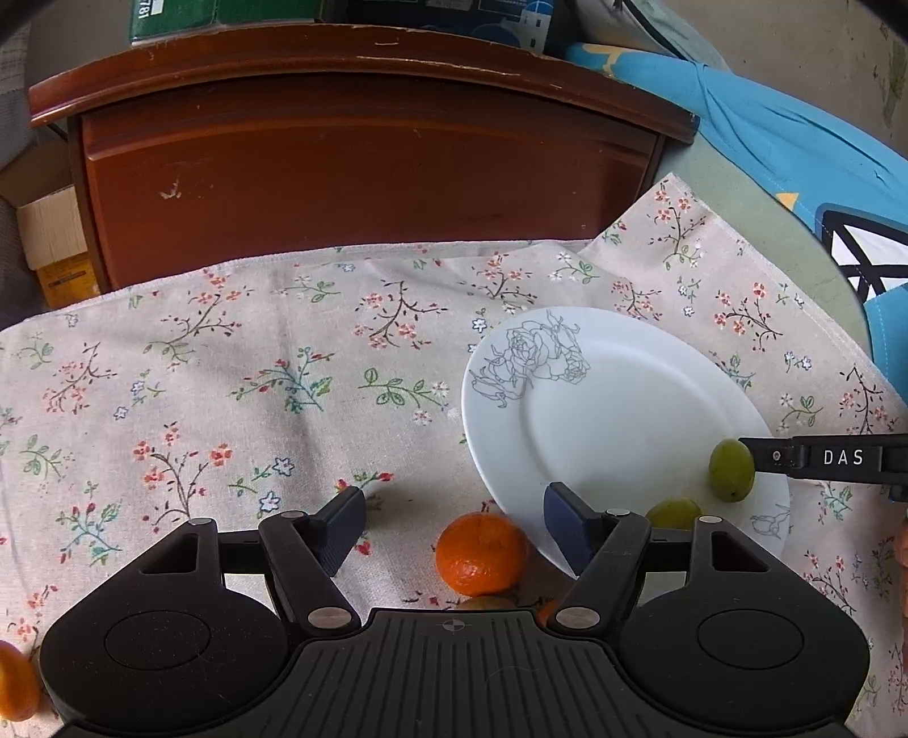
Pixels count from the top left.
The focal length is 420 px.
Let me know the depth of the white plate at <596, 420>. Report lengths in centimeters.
Somewhere near 21.5cm.
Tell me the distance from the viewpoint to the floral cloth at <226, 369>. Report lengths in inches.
About 7.9in from the camera.
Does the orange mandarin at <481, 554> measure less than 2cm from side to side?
No.
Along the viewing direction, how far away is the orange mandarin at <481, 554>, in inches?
5.5in.
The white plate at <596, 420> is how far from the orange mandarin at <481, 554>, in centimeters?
Roughly 10.8cm.
